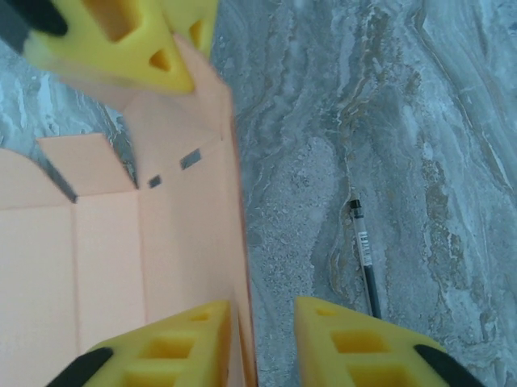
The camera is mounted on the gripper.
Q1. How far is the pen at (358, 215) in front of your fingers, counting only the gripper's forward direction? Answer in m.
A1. 0.152 m.

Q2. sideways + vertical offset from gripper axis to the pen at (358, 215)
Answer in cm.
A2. Right 7.9 cm, down 5.2 cm.

